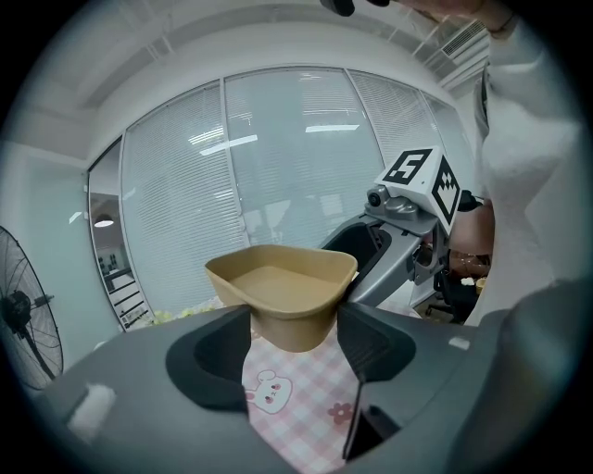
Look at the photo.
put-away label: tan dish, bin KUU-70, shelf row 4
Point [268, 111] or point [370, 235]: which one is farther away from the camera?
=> Point [268, 111]
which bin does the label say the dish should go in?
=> bin KUU-70
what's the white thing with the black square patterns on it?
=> it's a cube with printed tracking markers on its sides.
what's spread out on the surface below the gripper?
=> it's a pink and white checked cloth with a cartoon bunny on it.
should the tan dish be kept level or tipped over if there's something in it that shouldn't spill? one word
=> level
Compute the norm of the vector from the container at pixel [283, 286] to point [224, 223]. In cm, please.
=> 83.9cm
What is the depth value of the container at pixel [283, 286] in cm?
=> 14.5cm
